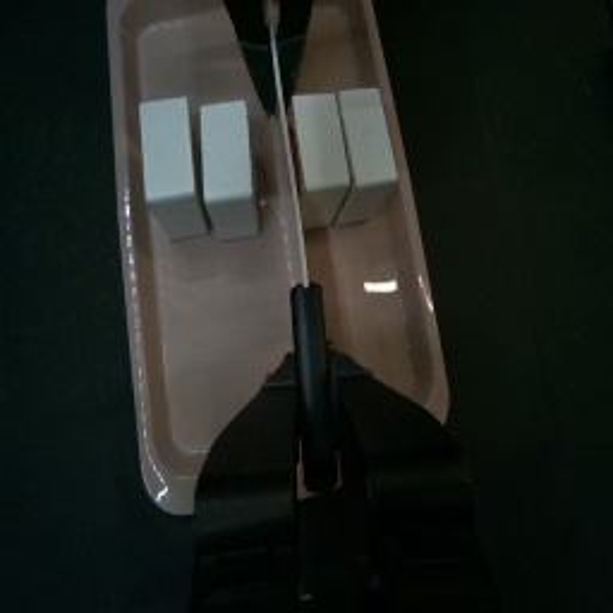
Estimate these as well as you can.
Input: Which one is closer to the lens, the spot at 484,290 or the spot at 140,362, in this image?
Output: spot at 140,362
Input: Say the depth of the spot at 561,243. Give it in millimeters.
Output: 198
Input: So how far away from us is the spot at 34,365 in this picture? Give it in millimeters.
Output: 171
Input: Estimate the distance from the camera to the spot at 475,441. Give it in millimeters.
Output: 179
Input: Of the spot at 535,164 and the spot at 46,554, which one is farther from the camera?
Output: spot at 535,164
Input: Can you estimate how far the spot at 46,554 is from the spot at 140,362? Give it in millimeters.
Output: 73
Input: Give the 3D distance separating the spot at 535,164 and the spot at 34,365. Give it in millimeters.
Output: 264
